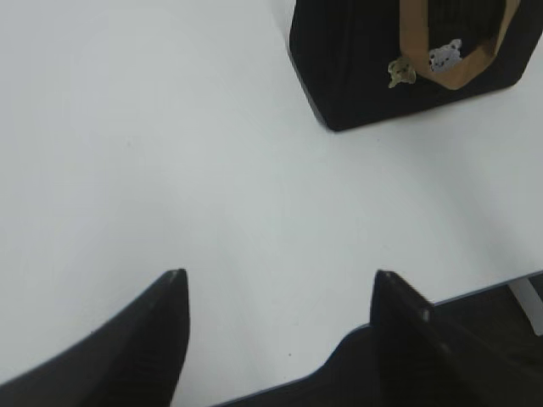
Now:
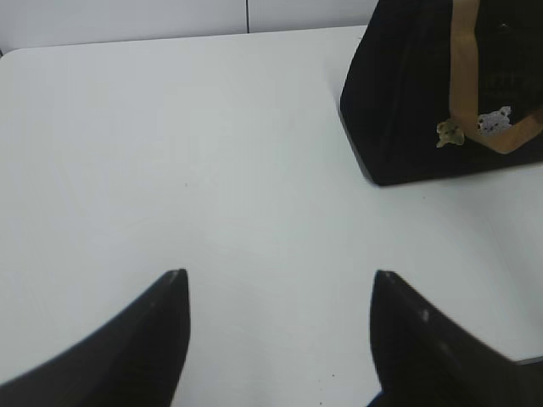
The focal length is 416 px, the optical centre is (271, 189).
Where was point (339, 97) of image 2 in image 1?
[288, 35]
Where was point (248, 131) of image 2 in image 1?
[193, 82]
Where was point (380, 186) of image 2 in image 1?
[335, 132]
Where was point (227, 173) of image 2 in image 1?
[176, 131]
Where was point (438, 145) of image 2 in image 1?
[390, 85]
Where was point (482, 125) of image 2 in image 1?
[433, 60]
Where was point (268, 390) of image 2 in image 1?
[238, 348]
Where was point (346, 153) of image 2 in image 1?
[299, 99]
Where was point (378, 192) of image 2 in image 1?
[334, 139]
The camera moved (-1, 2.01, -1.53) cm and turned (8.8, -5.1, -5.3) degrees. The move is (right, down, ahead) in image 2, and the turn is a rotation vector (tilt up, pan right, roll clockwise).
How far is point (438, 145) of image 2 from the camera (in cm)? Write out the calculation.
Same point in image 1: (390, 85)
Lens distortion: small
Corrected for the turn = (390, 85) rotated by (-8.8, 5.1, 5.3) degrees = (434, 162)
Parallax in y = 162 - 145 = 17 px
Pixels from centre = 162 - 189 = -27 px
Depth = (focal length · move down - pixels from centre · move ahead) / parallax = (416 · 2.01 - (-27) · (-1.53)) / 17 = (836.16 - 41.31) / 17 = 794.85 / 17 = 46.8 cm
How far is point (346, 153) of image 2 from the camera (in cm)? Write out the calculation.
Same point in image 1: (299, 99)
Lens distortion: small
Corrected for the turn = (299, 99) rotated by (-8.8, 5.1, 5.3) degrees = (341, 168)
Parallax in y = 168 - 153 = 15 px
Pixels from centre = 168 - 189 = -21 px
Depth = (focal length · move down - pixels from centre · move ahead) / parallax = (416 · 2.01 - (-21) · (-1.53)) / 15 = (836.16 - 32.13) / 15 = 804.03 / 15 = 53.6 cm
